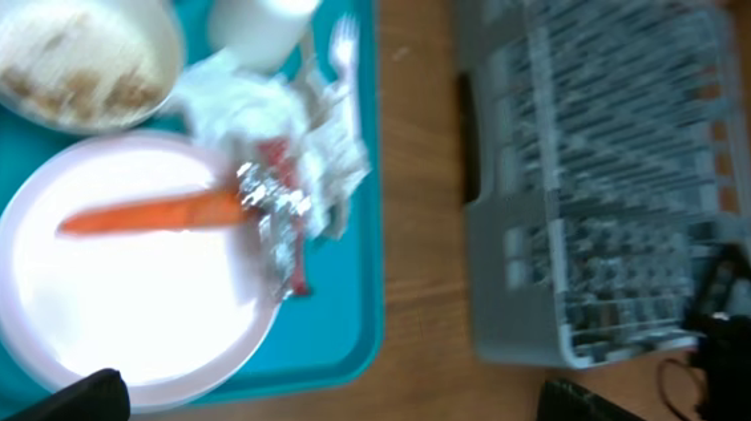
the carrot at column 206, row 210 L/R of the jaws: Left.
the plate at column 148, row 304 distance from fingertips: 24.5 cm.
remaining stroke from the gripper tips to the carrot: 20.8 cm.
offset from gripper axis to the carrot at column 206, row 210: Left 8.8 cm, down 4.1 cm.
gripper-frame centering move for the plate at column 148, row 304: Left 13.0 cm, down 10.2 cm.
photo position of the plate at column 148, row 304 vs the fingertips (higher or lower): Higher.
